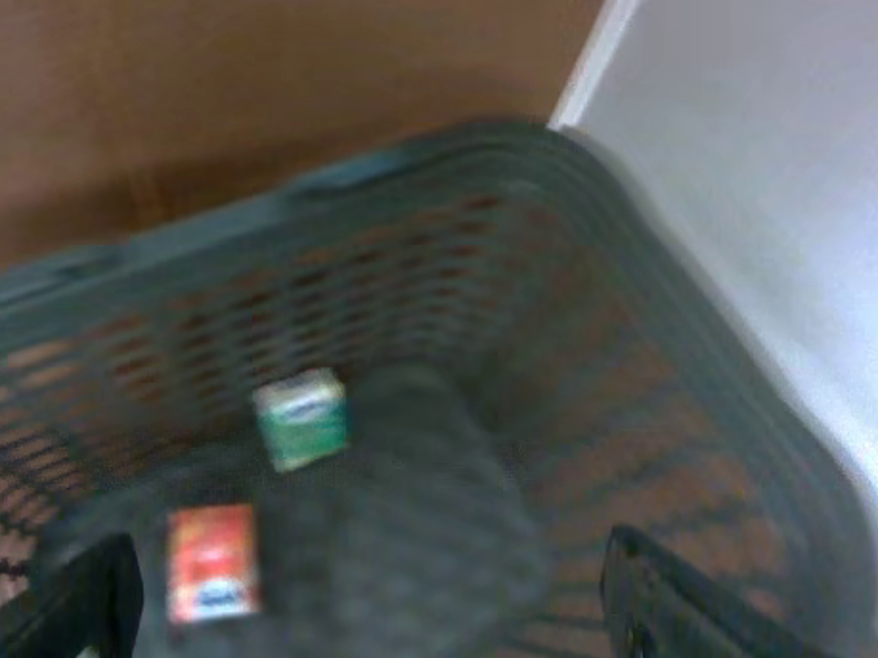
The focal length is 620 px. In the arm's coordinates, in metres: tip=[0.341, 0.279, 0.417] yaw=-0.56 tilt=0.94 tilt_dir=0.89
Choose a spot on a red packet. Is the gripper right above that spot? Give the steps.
Red packet: pixel (211, 567)
Where the gripper would land: (284, 641)
Gap right in the image ~ -0.054 m
Gap up in the image ~ 0.045 m
Image right, in the arm's axes = (cos(yaw), sin(yaw)) = (cos(-0.56), sin(-0.56)) = (0.847, -0.531)
Image up, in the arm's axes = (-sin(yaw), cos(yaw)) = (0.531, 0.847)
Move = gap right * image right + gap up * image up = -0.054 * (0.847, -0.531) + 0.045 * (0.531, 0.847) = (-0.022, 0.067) m
Goal = tip + move = (0.341, 0.279) + (-0.022, 0.067) = (0.319, 0.346) m
Distance to move = sqrt((-0.022)**2 + 0.067**2) = 0.071 m
Lined up (within 0.02 m)? 0.071 >= 0.02, so no
